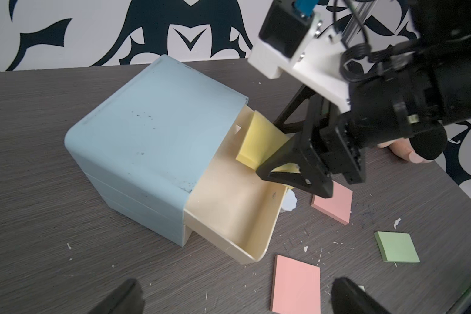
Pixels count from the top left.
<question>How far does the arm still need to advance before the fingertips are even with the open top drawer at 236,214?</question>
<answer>14.9 cm</answer>
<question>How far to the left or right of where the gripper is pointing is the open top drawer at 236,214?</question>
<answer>0.4 cm to the right</answer>
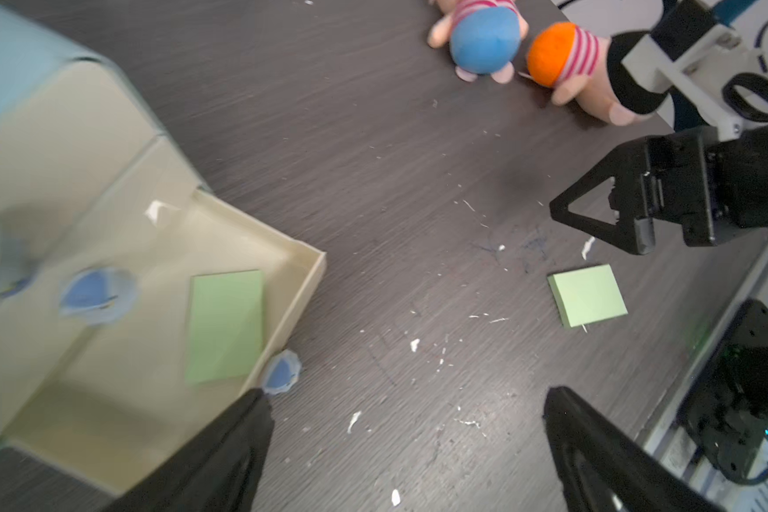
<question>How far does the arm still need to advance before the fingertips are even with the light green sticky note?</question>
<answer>12.1 cm</answer>
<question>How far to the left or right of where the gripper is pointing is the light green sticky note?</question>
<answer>14.4 cm to the left</answer>
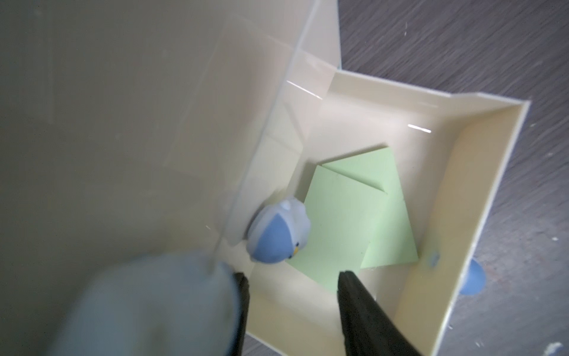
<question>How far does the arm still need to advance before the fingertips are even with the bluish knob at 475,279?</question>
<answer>0.9 cm</answer>
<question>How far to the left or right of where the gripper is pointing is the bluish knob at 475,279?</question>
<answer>10.1 cm to the right</answer>
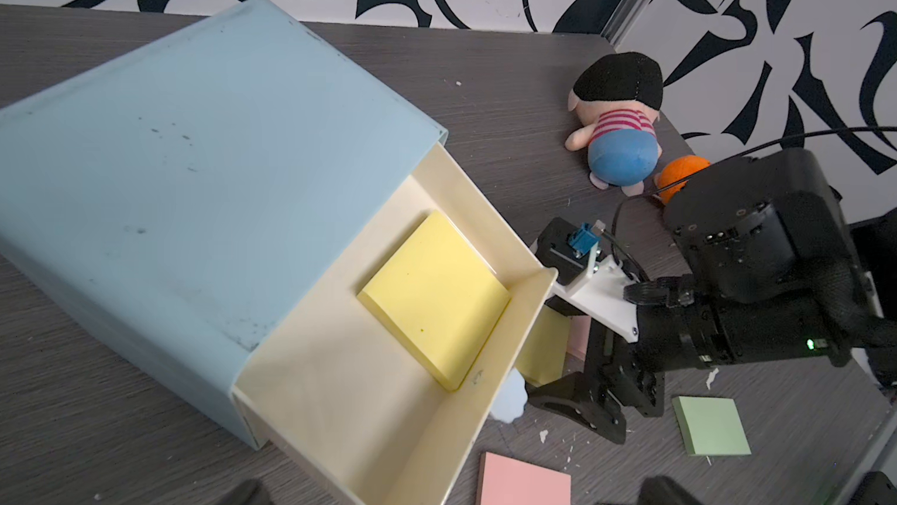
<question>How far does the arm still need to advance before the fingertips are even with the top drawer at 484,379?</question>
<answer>10.6 cm</answer>
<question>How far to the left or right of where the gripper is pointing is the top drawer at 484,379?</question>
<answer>2.0 cm to the right</answer>
